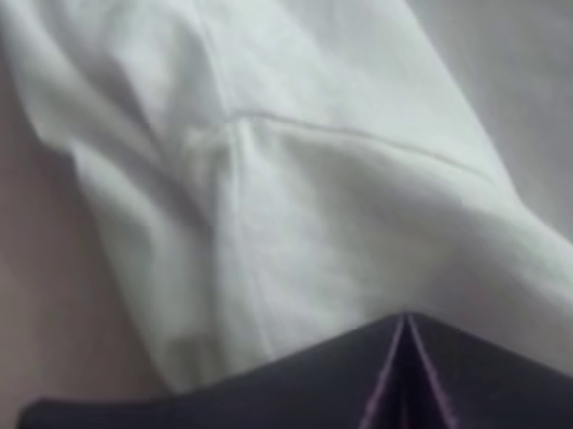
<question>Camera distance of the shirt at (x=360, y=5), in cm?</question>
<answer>~11.8 centimetres</answer>
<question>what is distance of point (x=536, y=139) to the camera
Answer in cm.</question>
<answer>~11.0 centimetres</answer>
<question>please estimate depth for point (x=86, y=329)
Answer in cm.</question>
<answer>~14.7 centimetres</answer>
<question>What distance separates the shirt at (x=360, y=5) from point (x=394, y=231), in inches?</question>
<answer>~2.0 inches</answer>
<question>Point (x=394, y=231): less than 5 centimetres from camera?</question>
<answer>no</answer>
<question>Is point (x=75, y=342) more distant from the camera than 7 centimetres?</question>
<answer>yes</answer>
